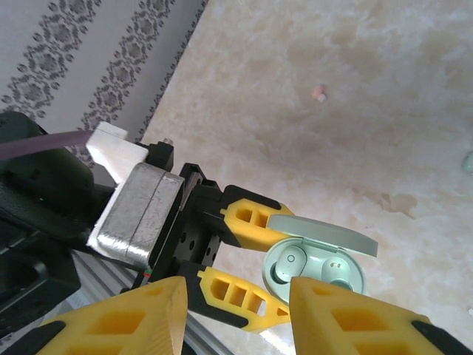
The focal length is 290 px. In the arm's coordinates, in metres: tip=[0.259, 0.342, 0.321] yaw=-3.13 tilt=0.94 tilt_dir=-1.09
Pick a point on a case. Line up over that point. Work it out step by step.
Case: at (314, 267)
Where the gripper would land: (373, 286)
Gap right in the picture ≈ -0.002 m
Gap up in the picture ≈ 0.012 m
Picture right, in the arm's axes = (cos(yaw), sin(yaw)) = (cos(-3.13), sin(-3.13)) = (-1.000, -0.012)
Picture up, in the arm's axes = (-sin(yaw), cos(yaw)) = (0.012, -1.000)
Move = gap right · picture right + gap up · picture up = -0.002 · (-1.000, -0.012) + 0.012 · (0.012, -1.000) = (0.002, -0.012) m
Target = tip + move = (0.259, 0.342) + (0.002, -0.012) = (0.261, 0.330) m
Length of the move = √(0.002² + (-0.012)²) = 0.012 m
Already lined up (within 0.02 m)? 0.012 < 0.02, so yes
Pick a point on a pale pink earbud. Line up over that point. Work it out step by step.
Pale pink earbud: at (319, 94)
Where the gripper would land: (373, 286)
Gap right in the picture ≈ -0.033 m
Gap up in the picture ≈ 0.273 m
Picture right, in the arm's axes = (cos(yaw), sin(yaw)) = (cos(-3.13), sin(-3.13)) = (-1.000, -0.012)
Picture up, in the arm's axes = (-sin(yaw), cos(yaw)) = (0.012, -1.000)
Move = gap right · picture right + gap up · picture up = -0.033 · (-1.000, -0.012) + 0.273 · (0.012, -1.000) = (0.036, -0.273) m
Target = tip + move = (0.259, 0.342) + (0.036, -0.273) = (0.295, 0.069) m
Length of the move = √(0.036² + (-0.273)²) = 0.275 m
Already lined up (within 0.02 m)? 0.275 ≥ 0.02, so no
